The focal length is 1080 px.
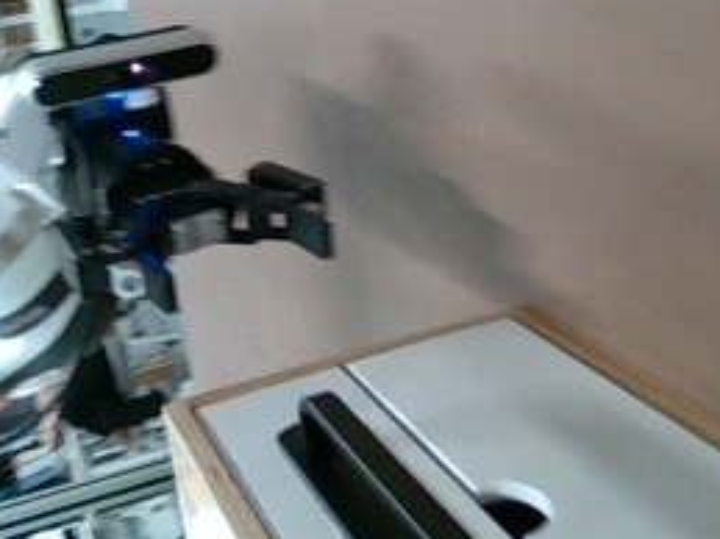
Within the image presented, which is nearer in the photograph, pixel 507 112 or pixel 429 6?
pixel 507 112

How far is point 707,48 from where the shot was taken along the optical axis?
412 mm

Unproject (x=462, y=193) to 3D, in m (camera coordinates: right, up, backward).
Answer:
(0.062, 0.047, -0.645)

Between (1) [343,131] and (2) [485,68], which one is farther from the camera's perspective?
(1) [343,131]

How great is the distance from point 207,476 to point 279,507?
0.04m

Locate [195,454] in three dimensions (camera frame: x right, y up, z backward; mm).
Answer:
(-73, -81, -485)

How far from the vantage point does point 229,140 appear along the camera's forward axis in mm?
1133

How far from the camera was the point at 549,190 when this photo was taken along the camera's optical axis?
0.55 meters

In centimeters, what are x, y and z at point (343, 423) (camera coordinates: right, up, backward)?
(-0.7, -6.1, -43.4)

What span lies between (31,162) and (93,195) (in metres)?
0.04

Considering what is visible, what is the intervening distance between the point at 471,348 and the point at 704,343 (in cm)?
13.3

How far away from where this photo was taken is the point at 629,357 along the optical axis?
1.694ft

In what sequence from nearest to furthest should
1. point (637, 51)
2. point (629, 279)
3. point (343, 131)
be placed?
point (637, 51) < point (629, 279) < point (343, 131)

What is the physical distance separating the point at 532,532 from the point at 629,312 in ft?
0.45

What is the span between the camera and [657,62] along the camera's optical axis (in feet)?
1.45

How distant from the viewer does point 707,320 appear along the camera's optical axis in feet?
1.49

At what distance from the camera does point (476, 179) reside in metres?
0.62

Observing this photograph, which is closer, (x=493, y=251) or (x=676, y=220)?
(x=676, y=220)

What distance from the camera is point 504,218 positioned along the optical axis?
1.979 feet

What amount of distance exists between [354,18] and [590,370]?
0.33 metres

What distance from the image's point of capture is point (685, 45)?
16.71 inches

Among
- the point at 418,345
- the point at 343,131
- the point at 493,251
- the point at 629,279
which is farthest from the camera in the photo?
the point at 343,131

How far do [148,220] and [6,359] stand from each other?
0.14m
